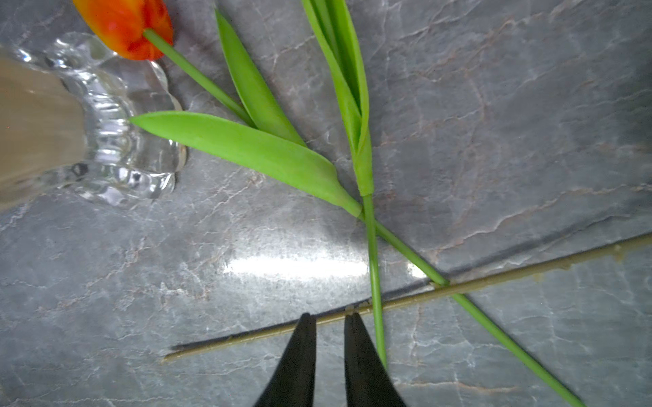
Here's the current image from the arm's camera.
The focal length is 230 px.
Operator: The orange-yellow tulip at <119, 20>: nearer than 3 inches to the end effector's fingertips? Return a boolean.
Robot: False
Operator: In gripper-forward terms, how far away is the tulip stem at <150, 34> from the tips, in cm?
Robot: The tulip stem at <150, 34> is 5.9 centimetres ahead.
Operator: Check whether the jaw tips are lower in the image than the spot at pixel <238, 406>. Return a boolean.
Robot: False.
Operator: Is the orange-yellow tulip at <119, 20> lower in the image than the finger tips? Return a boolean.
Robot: False.
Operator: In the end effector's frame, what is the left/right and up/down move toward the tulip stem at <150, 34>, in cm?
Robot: Aligning the claw with the tulip stem at <150, 34> in the gripper's frame takes 8.1 centimetres to the left and 10.3 centimetres up.
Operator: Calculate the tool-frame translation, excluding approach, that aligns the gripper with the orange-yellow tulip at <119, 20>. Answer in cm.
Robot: The gripper should go 9.0 centimetres to the left and 10.8 centimetres up.
